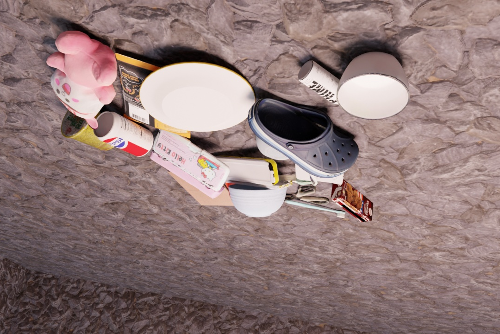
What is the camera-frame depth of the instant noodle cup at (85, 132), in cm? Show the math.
Edges: (62, 120), (112, 148)
Real size across the view ≈ 13.7 cm
Size in the image = sqrt((112 - 62)^2 + (148 - 120)^2) = 57 px
Focal length ≈ 420 px
Depth = focal length * real size / size in the image = 420 * 13.7 / 57 = 100.9 cm
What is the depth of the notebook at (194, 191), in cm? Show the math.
Edges: (168, 173), (228, 191)
Real size across the view ≈ 18.6 cm
Size in the image = sqrt((228 - 168)^2 + (191 - 173)^2) = 63 px
Depth = focal length * real size / size in the image = 420 * 18.6 / 63 = 124.0 cm
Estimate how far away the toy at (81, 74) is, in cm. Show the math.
Edges: (87, 35), (87, 123)
Real size across the view ≈ 17.5 cm
Size in the image = 123 - 35 = 88 px
Depth = focal length * real size / size in the image = 420 * 17.5 / 88 = 83.5 cm
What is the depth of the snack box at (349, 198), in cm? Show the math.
Edges: (332, 186), (372, 215)
Real size across the view ≈ 12.8 cm
Size in the image = sqrt((372 - 332)^2 + (215 - 186)^2) = 49 px
Depth = focal length * real size / size in the image = 420 * 12.8 / 49 = 109.7 cm
